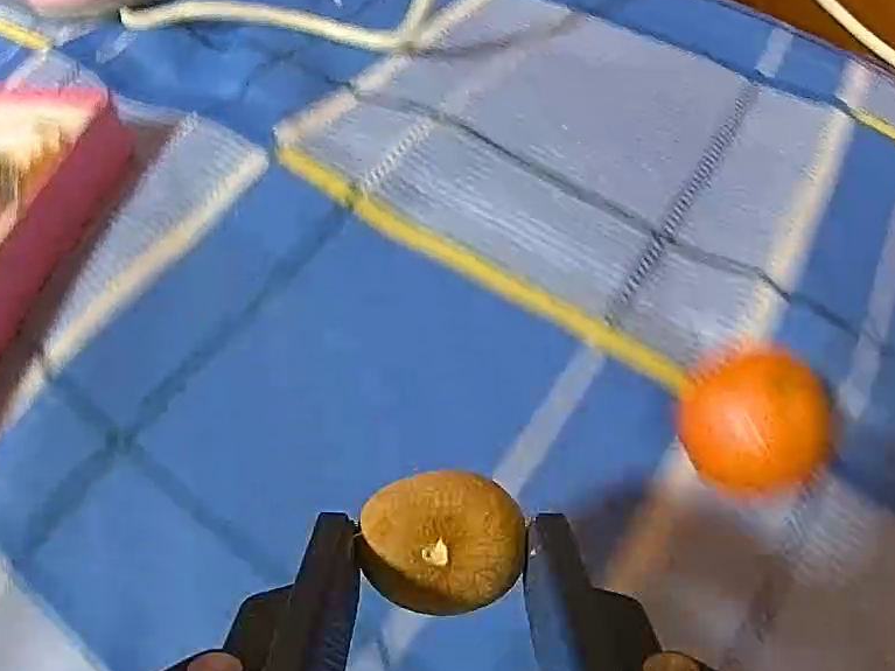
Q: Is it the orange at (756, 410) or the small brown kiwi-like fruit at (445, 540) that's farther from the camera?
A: The orange
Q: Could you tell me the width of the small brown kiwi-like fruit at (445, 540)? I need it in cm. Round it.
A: Approx. 3 cm
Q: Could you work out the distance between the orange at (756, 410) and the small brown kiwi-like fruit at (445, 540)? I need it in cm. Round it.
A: Approx. 9 cm
